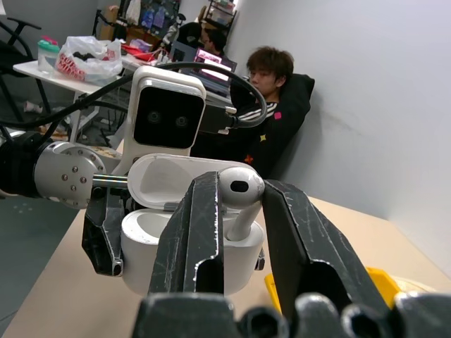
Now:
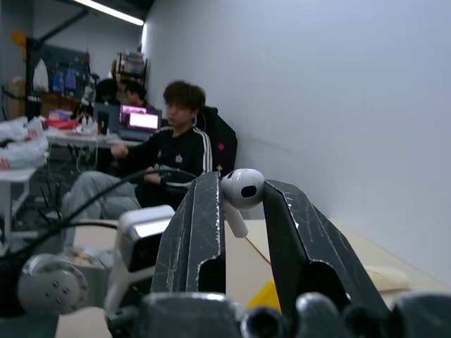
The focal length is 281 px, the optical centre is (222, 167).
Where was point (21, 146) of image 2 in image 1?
[98, 62]
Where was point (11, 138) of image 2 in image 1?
[92, 53]
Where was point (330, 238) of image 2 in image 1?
on the gripper
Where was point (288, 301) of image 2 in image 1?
on the gripper
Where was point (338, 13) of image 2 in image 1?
out of view
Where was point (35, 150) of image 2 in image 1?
[109, 70]
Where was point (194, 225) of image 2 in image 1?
on the gripper
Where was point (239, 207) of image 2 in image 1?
on the gripper
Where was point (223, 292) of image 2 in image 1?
on the gripper
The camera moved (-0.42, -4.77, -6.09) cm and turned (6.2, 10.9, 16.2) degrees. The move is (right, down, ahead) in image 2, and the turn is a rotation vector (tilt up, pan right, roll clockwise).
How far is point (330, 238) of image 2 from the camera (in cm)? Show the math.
Match in image 1: it moves with the camera, so can't triangulate
Depth: about 6.5 cm
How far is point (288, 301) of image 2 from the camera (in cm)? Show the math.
Match in image 1: it moves with the camera, so can't triangulate
Depth: about 6.7 cm
